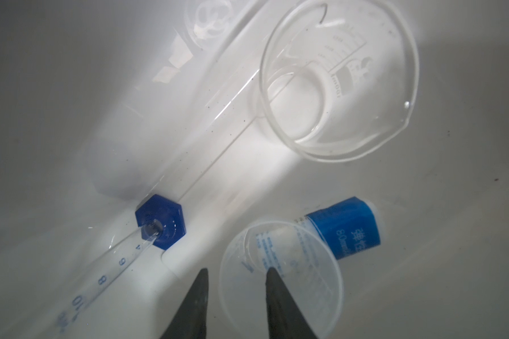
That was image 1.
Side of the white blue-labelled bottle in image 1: right.
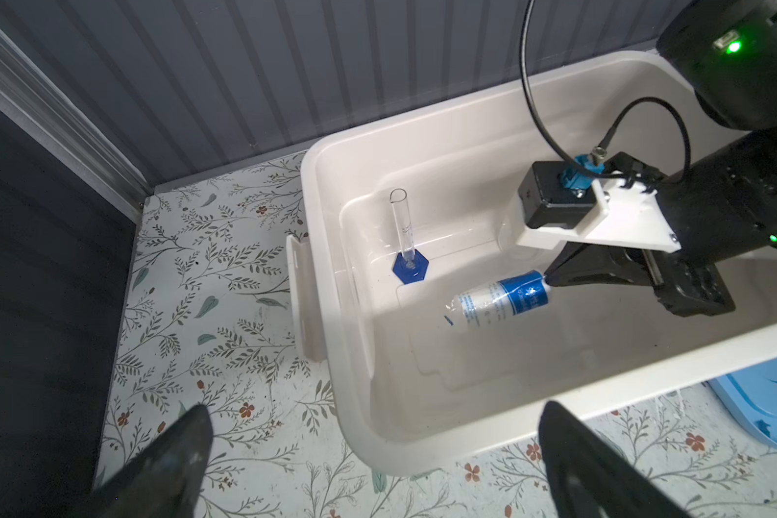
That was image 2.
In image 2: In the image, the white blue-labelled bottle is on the right.
